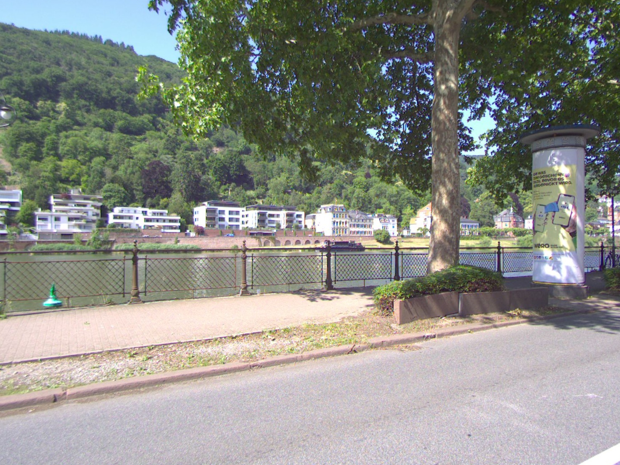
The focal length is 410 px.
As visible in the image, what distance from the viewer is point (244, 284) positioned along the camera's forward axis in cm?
1007

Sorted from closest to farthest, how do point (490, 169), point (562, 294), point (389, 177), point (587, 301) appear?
point (587, 301), point (562, 294), point (389, 177), point (490, 169)

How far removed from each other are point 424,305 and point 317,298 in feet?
8.31

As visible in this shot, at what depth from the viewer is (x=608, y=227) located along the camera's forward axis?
61.8 ft

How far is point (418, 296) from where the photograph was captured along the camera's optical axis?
743 centimetres

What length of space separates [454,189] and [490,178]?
51.5ft

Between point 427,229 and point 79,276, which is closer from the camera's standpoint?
point 79,276

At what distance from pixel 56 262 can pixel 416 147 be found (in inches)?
572

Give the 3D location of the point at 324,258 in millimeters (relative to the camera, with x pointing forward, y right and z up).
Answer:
(11363, 401, -684)

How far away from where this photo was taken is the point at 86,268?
826 centimetres

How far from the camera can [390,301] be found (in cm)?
734

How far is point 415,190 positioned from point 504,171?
17.3 ft

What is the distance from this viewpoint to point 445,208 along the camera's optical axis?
891cm

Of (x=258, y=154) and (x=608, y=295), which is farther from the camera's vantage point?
(x=608, y=295)

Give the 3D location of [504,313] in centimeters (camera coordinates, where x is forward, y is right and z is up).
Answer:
(825, 384, -153)

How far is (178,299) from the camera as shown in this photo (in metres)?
8.95

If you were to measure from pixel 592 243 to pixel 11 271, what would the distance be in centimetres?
2183

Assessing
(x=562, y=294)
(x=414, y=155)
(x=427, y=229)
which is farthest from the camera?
(x=414, y=155)

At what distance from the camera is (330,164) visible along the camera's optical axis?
18.8m

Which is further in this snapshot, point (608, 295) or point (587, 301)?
point (608, 295)

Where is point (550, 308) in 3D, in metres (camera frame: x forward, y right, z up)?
(9.01, 5.18, -1.57)

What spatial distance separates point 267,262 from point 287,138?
119 inches

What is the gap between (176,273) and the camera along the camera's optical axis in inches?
360
